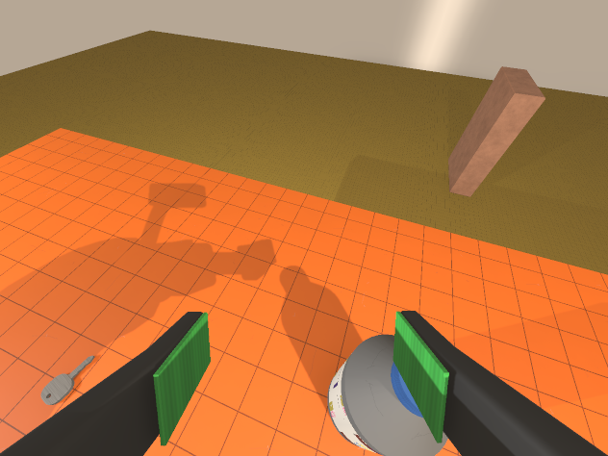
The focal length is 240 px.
Could you estimate how far the bottle located at (379, 405) is from the camera? -> 0.133 m
please estimate depth for the key located at (62, 385) -> 0.243 m
Is the point at (133, 293) nearer than 0.2 m to the camera or not? -> no
Work out how far the point at (452, 175) is from the camera's viewpoint. -> 1.800 m
I need to know: is the point at (249, 300) over 0.17 m from the camera? -> yes
Find the distance between the point at (541, 334) and the bottle located at (379, 405). -> 0.291 m
Is the point at (541, 334) further away from the camera than the point at (410, 199)? -> no
Which one's nearer, the point at (600, 277) or the point at (336, 141)? -> the point at (600, 277)
